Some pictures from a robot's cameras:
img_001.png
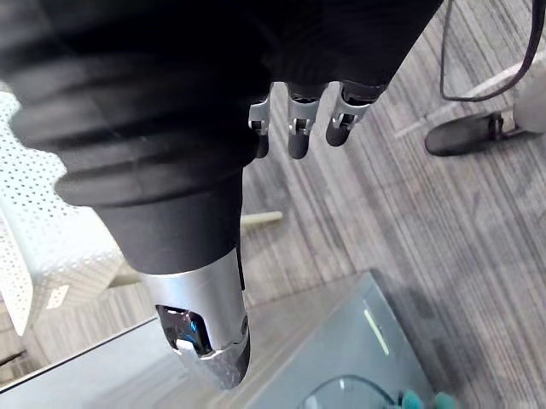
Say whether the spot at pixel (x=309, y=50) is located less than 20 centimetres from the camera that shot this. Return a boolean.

true

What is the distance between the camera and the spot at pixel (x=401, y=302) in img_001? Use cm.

approx. 61.2 centimetres

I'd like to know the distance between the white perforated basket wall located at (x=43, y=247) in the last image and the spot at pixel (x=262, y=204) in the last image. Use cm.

approx. 54.8 centimetres

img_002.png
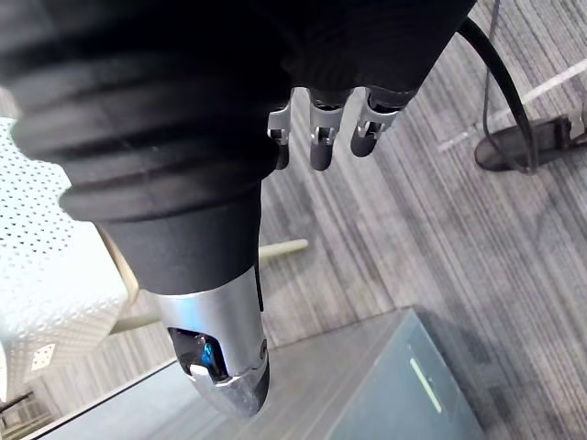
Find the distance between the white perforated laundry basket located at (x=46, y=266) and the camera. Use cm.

approx. 34.3 centimetres

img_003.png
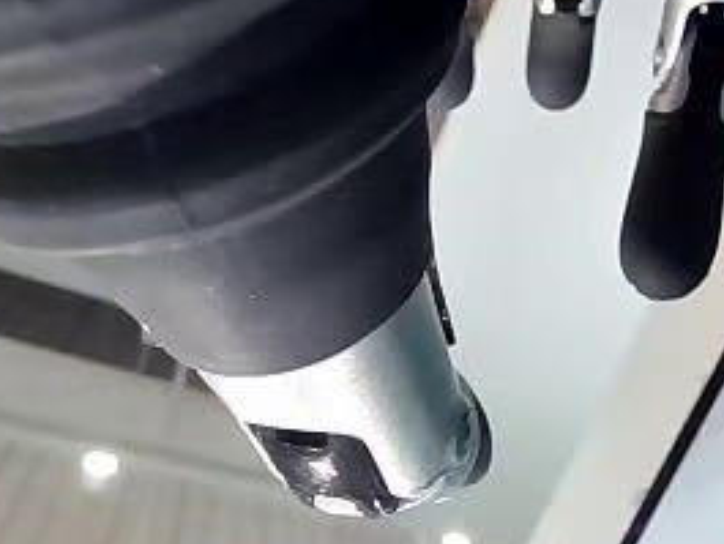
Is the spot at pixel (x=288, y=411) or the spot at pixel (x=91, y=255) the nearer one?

the spot at pixel (x=91, y=255)

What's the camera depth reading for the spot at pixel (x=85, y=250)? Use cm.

approx. 6.4 centimetres

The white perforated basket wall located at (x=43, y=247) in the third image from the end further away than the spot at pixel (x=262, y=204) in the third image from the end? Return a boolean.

false

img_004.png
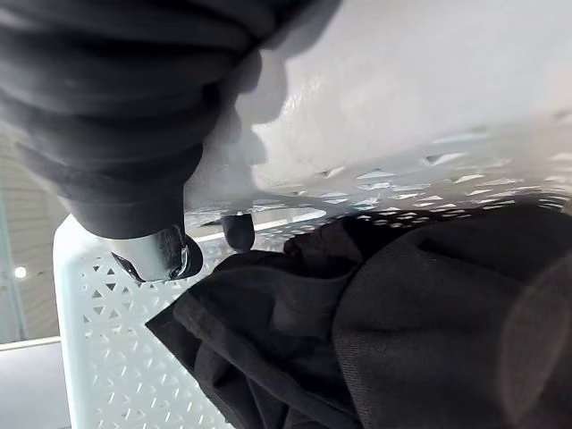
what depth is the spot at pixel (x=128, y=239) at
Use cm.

approx. 7.9 centimetres

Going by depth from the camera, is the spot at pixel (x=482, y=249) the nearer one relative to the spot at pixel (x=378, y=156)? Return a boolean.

false

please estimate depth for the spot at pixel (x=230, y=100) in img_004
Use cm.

approx. 6.0 centimetres

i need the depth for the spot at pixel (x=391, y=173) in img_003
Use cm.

approx. 7.0 centimetres

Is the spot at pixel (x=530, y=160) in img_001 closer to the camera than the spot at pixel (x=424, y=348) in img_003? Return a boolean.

false

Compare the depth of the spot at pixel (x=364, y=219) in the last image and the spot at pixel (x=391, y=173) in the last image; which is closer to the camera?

the spot at pixel (x=391, y=173) in the last image

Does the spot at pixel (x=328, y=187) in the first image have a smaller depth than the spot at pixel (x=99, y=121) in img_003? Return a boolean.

false

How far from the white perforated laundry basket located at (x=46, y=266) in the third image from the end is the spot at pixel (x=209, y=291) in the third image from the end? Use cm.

approx. 39.6 centimetres

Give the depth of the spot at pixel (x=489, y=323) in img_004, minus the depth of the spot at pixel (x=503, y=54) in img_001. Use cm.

-39.0 centimetres

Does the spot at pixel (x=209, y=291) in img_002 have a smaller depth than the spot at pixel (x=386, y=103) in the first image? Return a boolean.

true

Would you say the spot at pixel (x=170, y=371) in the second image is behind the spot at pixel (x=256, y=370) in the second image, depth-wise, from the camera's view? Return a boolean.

true

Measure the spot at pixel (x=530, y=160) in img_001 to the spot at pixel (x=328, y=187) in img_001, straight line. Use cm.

approx. 38.5 centimetres

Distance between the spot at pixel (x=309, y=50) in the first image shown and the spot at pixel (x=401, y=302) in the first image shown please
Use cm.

approx. 67.4 centimetres

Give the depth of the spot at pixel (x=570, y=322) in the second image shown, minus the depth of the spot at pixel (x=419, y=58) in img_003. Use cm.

39.2 centimetres

